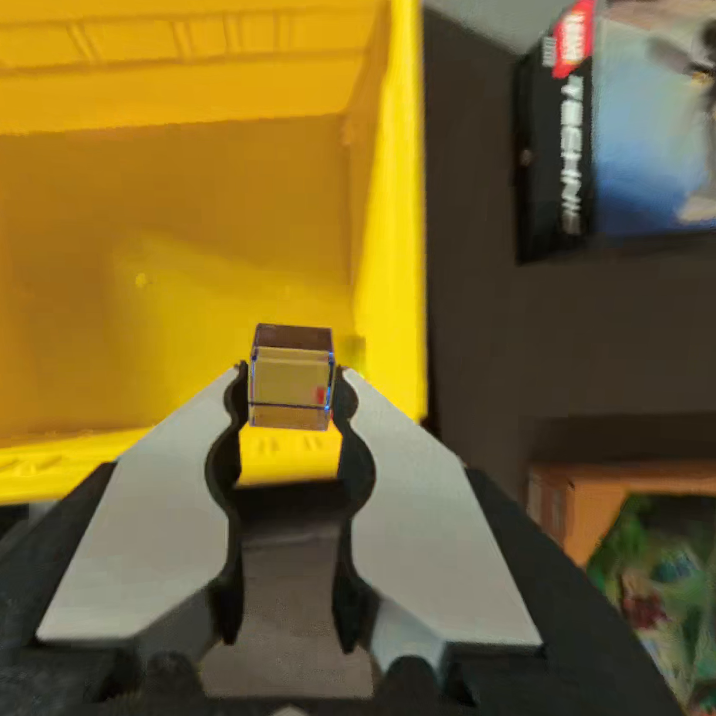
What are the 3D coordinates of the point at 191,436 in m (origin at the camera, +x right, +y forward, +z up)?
(-0.036, 0.095, -0.017)

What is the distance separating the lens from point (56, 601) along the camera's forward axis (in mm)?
58

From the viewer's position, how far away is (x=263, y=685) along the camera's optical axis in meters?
0.355

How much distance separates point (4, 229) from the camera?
0.270 metres

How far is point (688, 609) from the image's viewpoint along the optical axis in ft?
1.132

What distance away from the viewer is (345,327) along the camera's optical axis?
0.305 m

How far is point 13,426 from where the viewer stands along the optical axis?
0.270 metres

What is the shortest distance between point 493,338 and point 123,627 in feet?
1.180

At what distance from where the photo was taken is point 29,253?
0.272 meters

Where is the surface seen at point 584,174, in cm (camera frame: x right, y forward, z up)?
(12.6, 31.1, 10.2)

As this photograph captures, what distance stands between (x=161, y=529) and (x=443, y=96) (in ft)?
1.262

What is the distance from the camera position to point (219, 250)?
0.957ft

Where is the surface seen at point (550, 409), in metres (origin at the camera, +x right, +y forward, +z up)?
(0.146, 0.396, -0.046)

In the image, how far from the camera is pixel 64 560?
0.064 m
